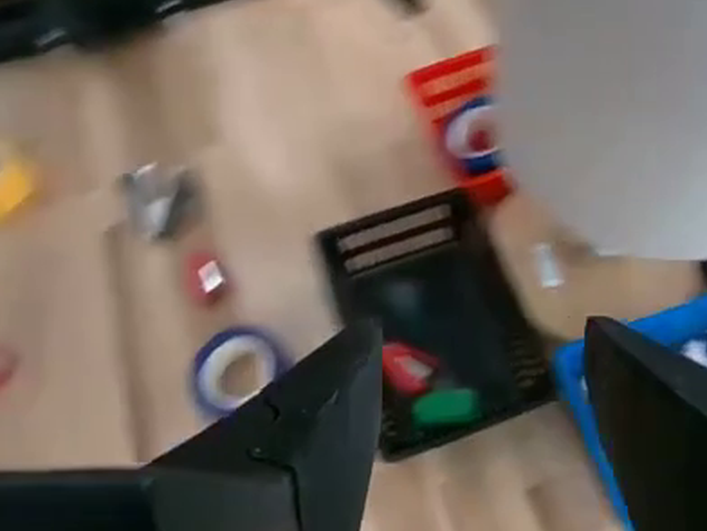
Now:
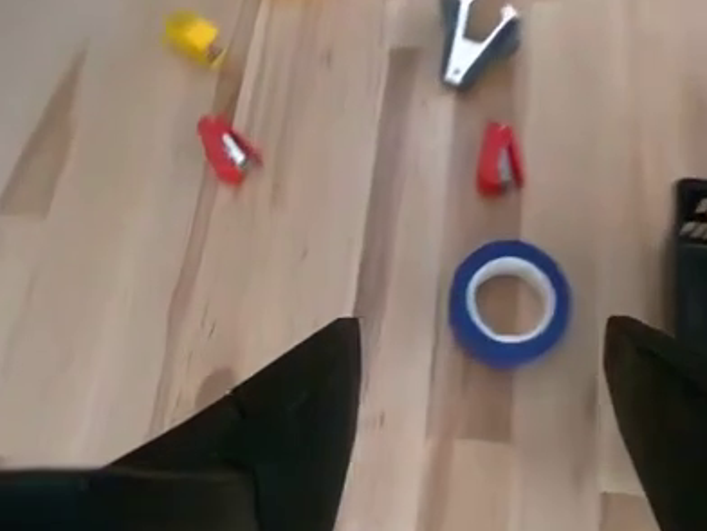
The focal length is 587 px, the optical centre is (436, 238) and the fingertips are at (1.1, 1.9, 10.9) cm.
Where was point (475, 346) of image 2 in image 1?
[222, 413]
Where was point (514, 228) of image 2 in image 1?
[234, 318]
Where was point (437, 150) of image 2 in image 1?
[162, 289]
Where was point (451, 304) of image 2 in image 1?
[193, 393]
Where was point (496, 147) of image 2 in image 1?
[197, 269]
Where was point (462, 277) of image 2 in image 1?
[195, 371]
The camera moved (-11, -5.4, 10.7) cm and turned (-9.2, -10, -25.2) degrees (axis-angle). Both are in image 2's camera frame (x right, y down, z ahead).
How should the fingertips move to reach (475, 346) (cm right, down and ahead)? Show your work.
In image 1: (222, 413)
Lens distortion: small
With the camera's turn undone = (222, 413) rotated by (9.2, 10, 25.2) degrees = (303, 233)
Parallax in x = 303 − 475 = -172 px
Pixels from centre = 303 − 436 = -133 px
Depth = (focal length × move right − pixels from centre × move ahead) / parallax = (587 × (-11) − (-133) × 10.7) / (-172) = (-6457 − (-1423.1)) / (-172) = -5033.9 / (-172) = 29.3 cm
Right of the camera = (x − centre x) × depth / focal length = (475 − 436) × 29.3 / 587 = 1.9 cm
Down from the camera = (y − centre y) × depth / focal length = (346 − 238) × 29.3 / 587 = 5.4 cm
From the fingertips = (right, down, depth) − fingertips = (1.9, 5.4, 29.3) − (1.1, 1.9, 10.9) = (0.8, 3.5, 18.4) cm
Between the fingers? no
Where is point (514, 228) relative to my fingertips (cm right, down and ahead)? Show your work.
In image 1: (234, 318)
Lens distortion: small
With the camera's turn undone = (234, 318) rotated by (9.2, 10, 25.2) degrees = (346, 157)
Parallax in x = 346 − 514 = -168 px
Pixels from centre = 346 − 436 = -90 px
Depth = (focal length × move right − pixels from centre × move ahead) / parallax = (587 × (-11) − (-90) × 10.7) / (-168) = (-6457 − (-963)) / (-168) = -5494 / (-168) = 32.7 cm
Right of the camera = (x − centre x) × depth / focal length = (514 − 436) × 32.7 / 587 = 4.3 cm
Down from the camera = (y − centre y) × depth / focal length = (228 − 238) × 32.7 / 587 = -0.6 cm
From the fingertips = (right, down, depth) − fingertips = (4.3, -0.6, 32.7) − (1.1, 1.9, 10.9) = (3.2, -2.5, 21.8) cm
Between the fingers? no
